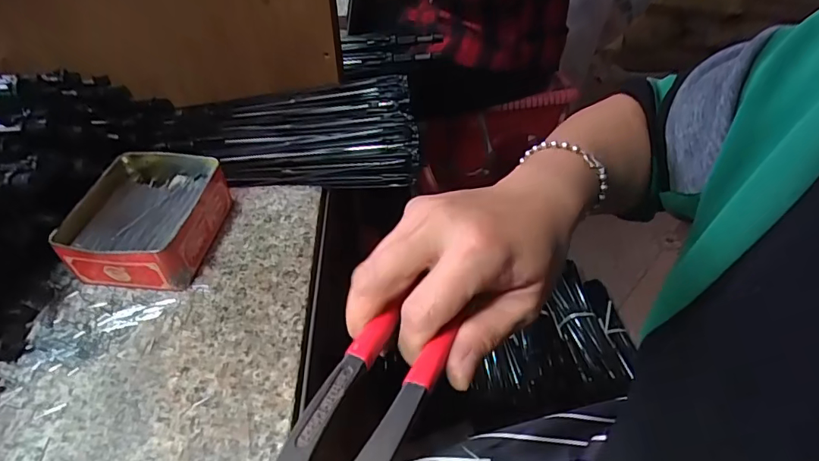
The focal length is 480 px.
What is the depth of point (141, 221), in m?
0.386
